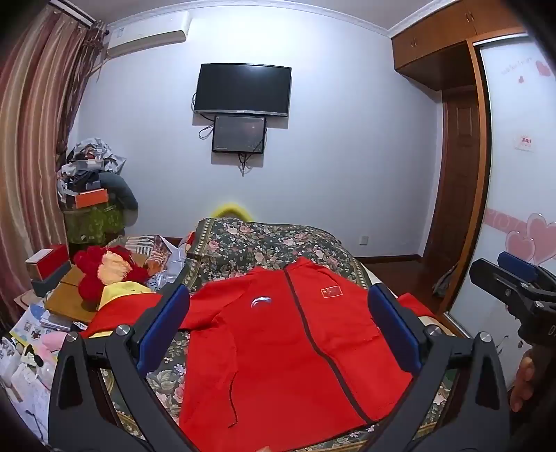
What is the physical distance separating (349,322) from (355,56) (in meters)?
2.10

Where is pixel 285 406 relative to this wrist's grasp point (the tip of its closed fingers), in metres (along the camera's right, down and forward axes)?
(0.011, 0.242, 0.108)

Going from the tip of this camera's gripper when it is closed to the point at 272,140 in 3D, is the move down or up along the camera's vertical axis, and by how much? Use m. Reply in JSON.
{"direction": "up", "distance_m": 0.696}

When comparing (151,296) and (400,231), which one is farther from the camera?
(400,231)

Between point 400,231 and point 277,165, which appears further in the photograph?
point 400,231

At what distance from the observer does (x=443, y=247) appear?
176.2cm

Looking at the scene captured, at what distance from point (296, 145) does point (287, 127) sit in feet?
0.54

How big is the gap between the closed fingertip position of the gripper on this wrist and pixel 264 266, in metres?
0.71

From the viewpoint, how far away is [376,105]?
1607 mm

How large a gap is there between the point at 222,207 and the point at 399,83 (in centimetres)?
211.8

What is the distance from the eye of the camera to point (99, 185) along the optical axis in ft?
3.63

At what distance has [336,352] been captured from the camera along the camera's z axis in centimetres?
34.8

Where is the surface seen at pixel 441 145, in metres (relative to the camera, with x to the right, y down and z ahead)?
(1.814, -0.879, 1.744)

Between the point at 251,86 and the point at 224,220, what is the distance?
1.10 metres

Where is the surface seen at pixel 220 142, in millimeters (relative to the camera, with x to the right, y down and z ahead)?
(-430, -615, 1478)

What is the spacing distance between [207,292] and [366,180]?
1697mm

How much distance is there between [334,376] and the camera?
0.906ft

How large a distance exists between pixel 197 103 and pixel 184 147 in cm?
36.6

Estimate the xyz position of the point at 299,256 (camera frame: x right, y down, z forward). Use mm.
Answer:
(85, 127, 855)

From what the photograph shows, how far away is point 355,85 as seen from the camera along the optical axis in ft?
5.01

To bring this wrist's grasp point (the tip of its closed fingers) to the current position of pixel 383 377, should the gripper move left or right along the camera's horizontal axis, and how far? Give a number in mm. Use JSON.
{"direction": "right", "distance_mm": 179}

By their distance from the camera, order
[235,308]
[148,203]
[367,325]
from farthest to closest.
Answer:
[148,203] → [235,308] → [367,325]

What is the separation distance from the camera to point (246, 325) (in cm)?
48.7

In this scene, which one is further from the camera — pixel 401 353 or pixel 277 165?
pixel 277 165

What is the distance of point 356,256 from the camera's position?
205.2 centimetres

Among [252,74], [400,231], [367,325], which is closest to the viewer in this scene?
[367,325]

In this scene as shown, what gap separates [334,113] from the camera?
1.59 meters
